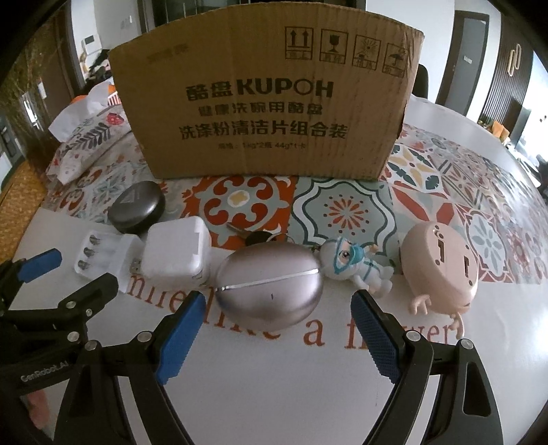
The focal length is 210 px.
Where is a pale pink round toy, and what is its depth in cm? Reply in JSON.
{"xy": [440, 265], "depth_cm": 9.8}
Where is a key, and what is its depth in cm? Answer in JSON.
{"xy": [255, 234], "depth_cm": 15.2}
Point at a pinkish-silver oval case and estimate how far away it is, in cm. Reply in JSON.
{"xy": [269, 289], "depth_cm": 10.5}
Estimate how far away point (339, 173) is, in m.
0.180
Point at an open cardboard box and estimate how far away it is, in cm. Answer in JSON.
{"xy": [267, 99], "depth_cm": 12.4}
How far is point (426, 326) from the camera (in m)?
0.112
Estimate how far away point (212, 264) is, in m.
0.144
